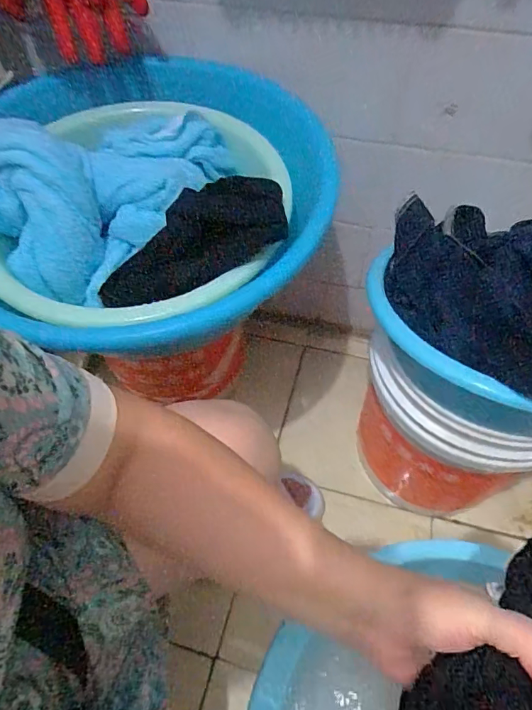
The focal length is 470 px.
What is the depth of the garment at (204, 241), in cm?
50.6
